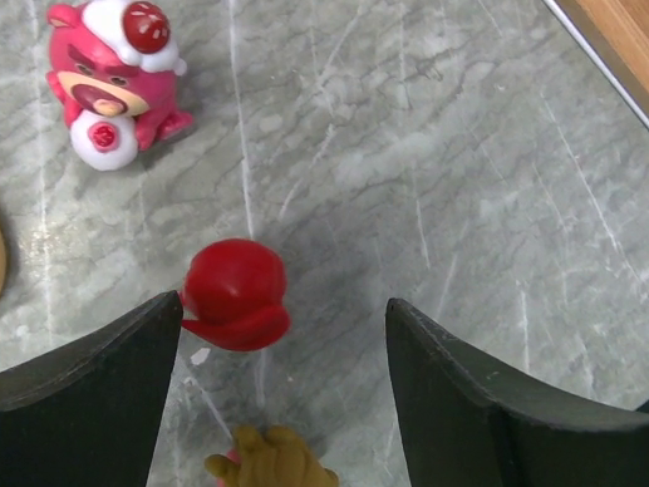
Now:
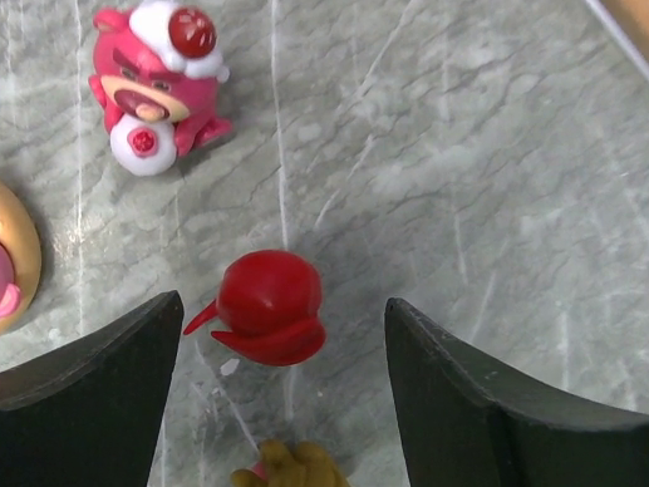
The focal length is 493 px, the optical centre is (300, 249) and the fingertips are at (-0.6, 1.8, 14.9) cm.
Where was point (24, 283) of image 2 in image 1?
out of view
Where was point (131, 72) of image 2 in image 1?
[87, 67]
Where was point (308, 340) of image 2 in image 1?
[273, 326]
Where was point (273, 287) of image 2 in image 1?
[240, 276]
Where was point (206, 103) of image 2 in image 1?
[165, 97]
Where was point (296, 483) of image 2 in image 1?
[267, 465]
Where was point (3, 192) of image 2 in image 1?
out of view
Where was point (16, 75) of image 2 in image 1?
out of view
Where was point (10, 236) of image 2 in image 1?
out of view
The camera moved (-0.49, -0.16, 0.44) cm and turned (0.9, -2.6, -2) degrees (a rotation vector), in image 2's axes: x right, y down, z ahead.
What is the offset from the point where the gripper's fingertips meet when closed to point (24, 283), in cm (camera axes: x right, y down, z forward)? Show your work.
In image 1: out of view, so can't triangulate
Estimated depth ≈ 16.1 cm
Right of the camera = (x - centre x) · depth / focal length = (24 - 300) · 16.1 / 493 = -9.0 cm
Down from the camera = (y - centre y) · depth / focal length = (283 - 249) · 16.1 / 493 = 1.1 cm
Offset = (right, down, depth) - fingertips = (-9.0, 1.1, 16.1) - (-0.6, 1.8, 14.9) = (-8.4, -0.7, 1.2) cm
Would closing now pinch that exact spot? no
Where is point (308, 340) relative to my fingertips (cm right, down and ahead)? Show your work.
In image 1: (273, 326)
Lens distortion: small
With the camera's turn undone = (273, 326) rotated by (-0.9, 2.6, 2) degrees = (293, 333)
Parallax in x = 293 - 308 = -15 px
Pixels from centre = 293 - 300 = -7 px
Depth = (focal length · move right - pixels from centre · move ahead) / parallax = (493 · (-0.49) - (-7) · 0.44) / (-15) = (-241.57 - (-3.08)) / (-15) = -238.49 / (-15) = 15.9 cm
Right of the camera = (x - centre x) · depth / focal length = (308 - 300) · 15.9 / 493 = 0.3 cm
Down from the camera = (y - centre y) · depth / focal length = (340 - 249) · 15.9 / 493 = 2.9 cm
Offset = (right, down, depth) - fingertips = (0.3, 2.9, 15.9) - (-0.6, 1.8, 14.9) = (0.9, 1.1, 1.0) cm
Would closing now pinch that exact spot? maybe
